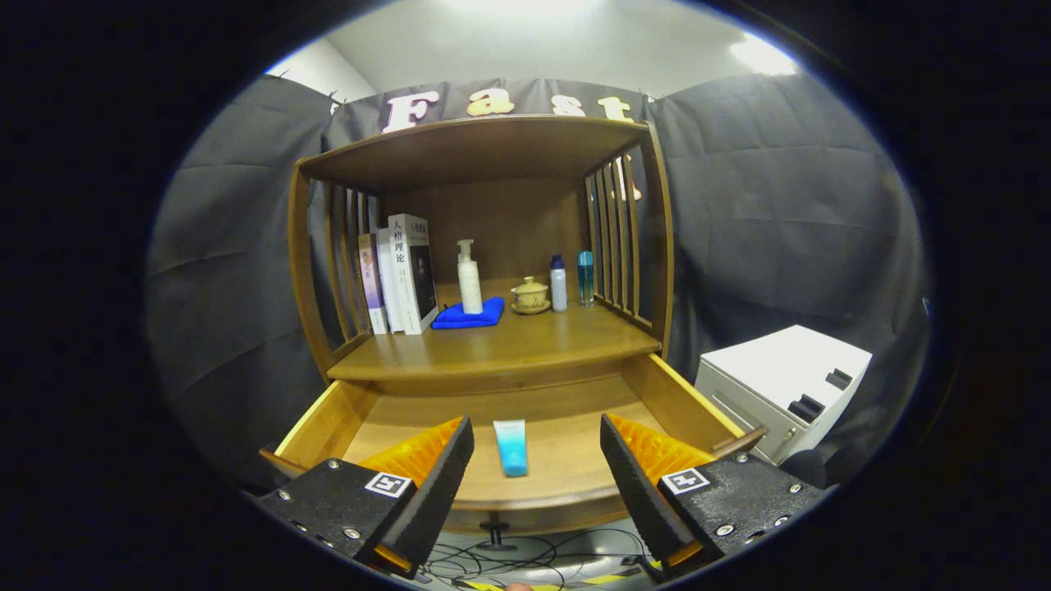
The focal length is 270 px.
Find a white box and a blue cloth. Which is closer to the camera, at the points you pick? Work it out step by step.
White box: at (757, 374), depth: about 40.0 cm
Blue cloth: at (450, 318), depth: about 53.6 cm
Comparison: 40.0 < 53.6
Answer: white box
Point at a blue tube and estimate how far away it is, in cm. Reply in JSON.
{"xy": [512, 469], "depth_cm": 26.7}
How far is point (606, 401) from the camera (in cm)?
41.2
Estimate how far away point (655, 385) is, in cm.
35.0
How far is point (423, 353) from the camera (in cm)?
41.3
